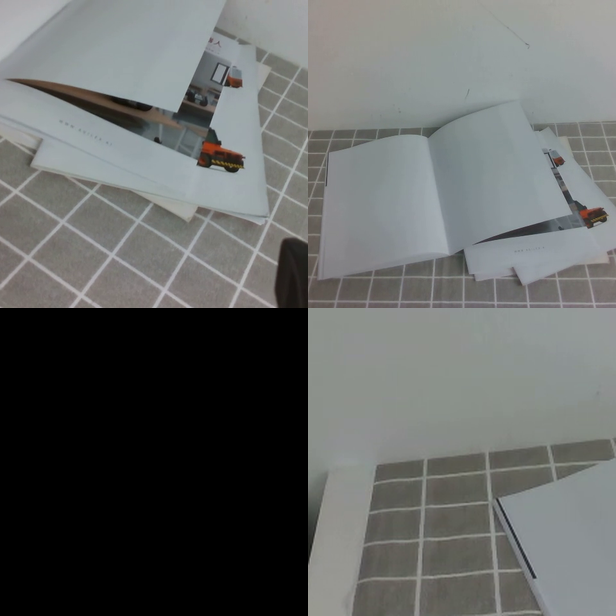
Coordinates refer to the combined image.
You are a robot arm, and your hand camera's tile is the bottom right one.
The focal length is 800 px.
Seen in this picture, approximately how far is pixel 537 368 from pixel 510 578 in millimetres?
165

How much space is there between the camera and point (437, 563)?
524 mm

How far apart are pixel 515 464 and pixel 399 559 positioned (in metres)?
0.136

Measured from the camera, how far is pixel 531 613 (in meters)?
0.474

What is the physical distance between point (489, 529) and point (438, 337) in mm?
139

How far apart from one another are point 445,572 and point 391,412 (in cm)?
14.7

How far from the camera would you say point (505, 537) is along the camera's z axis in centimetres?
54.1

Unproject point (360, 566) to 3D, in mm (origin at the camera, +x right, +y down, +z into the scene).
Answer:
(-67, 69, 531)

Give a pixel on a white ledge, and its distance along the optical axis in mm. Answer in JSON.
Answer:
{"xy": [324, 597], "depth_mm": 507}

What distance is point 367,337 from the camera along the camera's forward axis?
0.560m

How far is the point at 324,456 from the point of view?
2.053 feet

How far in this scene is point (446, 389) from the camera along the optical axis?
1.952 feet

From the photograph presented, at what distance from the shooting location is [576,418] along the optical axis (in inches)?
24.37

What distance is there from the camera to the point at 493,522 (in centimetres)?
55.6

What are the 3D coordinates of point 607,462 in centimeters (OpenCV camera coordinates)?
(10.4, 0.0, 58.2)
